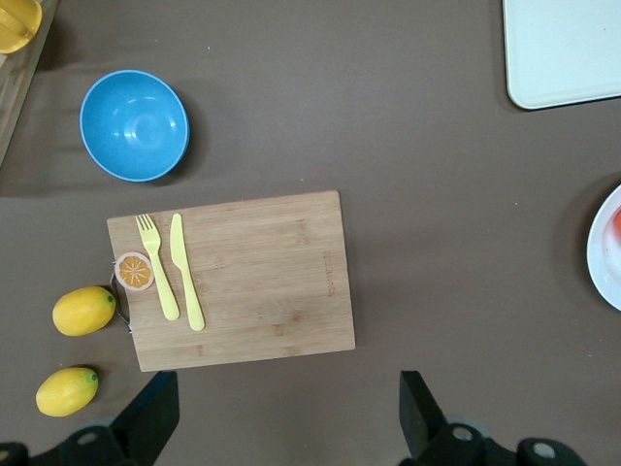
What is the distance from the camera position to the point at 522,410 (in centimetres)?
59.0

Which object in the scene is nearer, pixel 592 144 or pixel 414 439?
pixel 414 439

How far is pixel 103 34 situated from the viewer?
498 millimetres

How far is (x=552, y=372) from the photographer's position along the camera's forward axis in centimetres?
57.9

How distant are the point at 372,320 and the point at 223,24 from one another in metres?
0.463

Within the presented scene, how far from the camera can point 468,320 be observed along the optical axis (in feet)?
1.854

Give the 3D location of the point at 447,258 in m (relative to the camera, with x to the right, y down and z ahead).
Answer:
(0.196, 0.032, 0.549)

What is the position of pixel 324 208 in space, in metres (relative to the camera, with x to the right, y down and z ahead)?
(0.015, -0.040, 0.525)

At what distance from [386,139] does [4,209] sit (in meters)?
0.558

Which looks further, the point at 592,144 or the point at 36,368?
the point at 36,368

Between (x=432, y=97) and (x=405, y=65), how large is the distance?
56 millimetres

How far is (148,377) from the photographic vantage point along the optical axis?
1.919 ft

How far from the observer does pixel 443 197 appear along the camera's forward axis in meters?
0.533

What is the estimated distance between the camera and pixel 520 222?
1.767 ft

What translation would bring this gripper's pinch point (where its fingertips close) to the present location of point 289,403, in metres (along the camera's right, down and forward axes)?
(-0.027, 0.200, 0.427)

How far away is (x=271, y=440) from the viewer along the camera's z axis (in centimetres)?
60.3

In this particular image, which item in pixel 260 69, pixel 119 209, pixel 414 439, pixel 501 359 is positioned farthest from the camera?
pixel 501 359

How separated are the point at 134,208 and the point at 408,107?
16.17 inches

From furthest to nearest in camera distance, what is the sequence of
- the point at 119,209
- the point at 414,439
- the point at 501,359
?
the point at 501,359
the point at 119,209
the point at 414,439

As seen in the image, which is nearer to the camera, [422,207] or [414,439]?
[414,439]

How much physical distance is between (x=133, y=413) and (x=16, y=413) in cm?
67.6

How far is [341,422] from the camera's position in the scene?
59.7 centimetres

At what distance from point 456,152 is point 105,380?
24.87 inches

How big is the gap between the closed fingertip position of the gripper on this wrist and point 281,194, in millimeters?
391

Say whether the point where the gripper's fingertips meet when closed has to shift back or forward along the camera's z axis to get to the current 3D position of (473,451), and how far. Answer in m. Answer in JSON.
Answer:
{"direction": "back", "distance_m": 0.068}

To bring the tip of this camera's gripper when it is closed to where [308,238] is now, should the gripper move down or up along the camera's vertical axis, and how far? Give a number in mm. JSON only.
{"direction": "up", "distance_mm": 61}

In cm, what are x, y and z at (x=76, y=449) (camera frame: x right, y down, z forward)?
(-6.3, 5.7, 9.9)
